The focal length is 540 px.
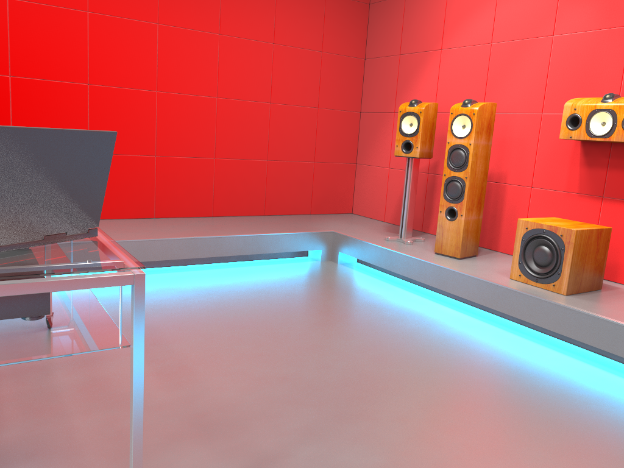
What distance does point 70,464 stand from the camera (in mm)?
1591

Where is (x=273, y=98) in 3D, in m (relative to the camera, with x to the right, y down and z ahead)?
(-0.33, -1.19, 4.75)

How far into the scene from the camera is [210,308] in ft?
10.0

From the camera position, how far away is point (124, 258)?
125cm

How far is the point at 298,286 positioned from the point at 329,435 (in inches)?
71.1

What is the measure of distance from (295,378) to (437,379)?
2.03ft

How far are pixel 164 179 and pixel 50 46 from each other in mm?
1229

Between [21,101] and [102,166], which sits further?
[21,101]

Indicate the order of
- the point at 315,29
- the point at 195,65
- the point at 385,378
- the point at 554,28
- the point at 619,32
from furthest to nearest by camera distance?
the point at 315,29 → the point at 195,65 → the point at 554,28 → the point at 619,32 → the point at 385,378

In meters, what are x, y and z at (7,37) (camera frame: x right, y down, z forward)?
(-2.03, -1.31, 3.61)

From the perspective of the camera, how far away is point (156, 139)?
14.0 feet

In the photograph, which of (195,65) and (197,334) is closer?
(197,334)

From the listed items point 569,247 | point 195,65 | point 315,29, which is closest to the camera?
point 569,247

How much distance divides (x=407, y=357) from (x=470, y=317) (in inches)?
32.3

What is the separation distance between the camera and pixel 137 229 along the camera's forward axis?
3877mm

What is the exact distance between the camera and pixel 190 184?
4487 mm

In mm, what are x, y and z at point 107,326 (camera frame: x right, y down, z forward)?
(-525, 239, 1388)

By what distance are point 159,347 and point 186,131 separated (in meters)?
2.36

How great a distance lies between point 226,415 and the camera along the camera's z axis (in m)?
1.92

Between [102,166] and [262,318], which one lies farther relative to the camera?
[262,318]

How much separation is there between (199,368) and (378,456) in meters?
0.89

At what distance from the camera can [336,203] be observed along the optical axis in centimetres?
533

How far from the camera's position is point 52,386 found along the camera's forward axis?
2.04 metres
